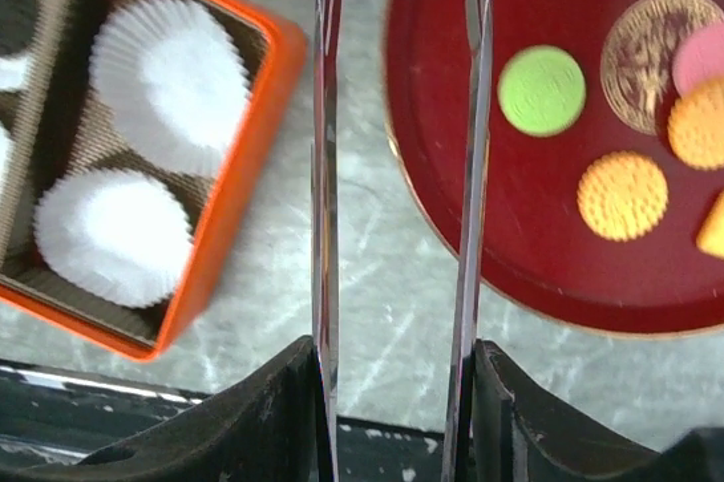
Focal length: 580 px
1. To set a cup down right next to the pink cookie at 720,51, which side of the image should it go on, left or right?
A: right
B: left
A
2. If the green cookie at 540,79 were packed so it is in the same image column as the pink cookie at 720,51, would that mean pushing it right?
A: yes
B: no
A
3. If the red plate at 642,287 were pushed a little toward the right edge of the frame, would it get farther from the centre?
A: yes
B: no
A
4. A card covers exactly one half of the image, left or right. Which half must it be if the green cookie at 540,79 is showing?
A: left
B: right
A
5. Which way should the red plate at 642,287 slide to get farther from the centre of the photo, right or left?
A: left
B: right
B
